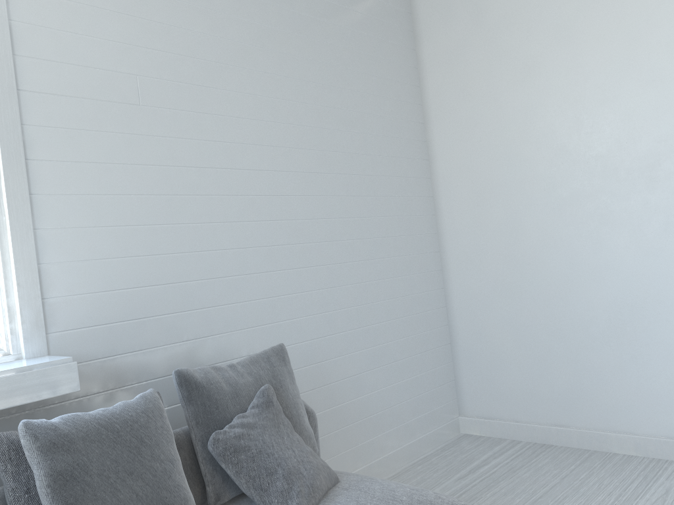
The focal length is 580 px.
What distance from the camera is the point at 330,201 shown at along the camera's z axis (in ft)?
12.4

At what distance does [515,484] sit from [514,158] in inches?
86.6

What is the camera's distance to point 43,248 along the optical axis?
247 centimetres

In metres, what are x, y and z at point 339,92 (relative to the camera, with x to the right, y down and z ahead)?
(0.02, -1.16, 3.95)

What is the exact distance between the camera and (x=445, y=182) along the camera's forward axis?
4585 millimetres

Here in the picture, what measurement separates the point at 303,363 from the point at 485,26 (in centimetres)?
277

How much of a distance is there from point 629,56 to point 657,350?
1.84 m

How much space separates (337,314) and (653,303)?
1979 millimetres

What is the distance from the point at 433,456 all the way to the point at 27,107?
3348 millimetres

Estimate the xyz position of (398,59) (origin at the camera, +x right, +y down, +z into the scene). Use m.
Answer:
(0.47, -1.57, 4.50)

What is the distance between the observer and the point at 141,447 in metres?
2.06

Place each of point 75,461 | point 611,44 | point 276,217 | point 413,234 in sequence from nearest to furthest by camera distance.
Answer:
point 75,461
point 276,217
point 611,44
point 413,234

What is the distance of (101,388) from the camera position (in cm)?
260

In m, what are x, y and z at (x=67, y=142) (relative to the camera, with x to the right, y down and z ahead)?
(-1.20, -0.54, 2.59)

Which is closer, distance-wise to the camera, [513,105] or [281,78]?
[281,78]

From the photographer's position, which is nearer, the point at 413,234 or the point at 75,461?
the point at 75,461

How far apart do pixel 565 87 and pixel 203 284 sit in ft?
8.89

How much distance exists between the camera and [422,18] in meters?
4.61

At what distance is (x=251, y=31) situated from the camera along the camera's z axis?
3.43 metres

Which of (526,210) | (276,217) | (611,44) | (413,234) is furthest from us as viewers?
(413,234)

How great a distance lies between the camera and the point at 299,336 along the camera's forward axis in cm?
350

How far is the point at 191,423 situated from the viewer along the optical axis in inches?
95.6

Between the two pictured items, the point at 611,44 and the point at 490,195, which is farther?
the point at 490,195
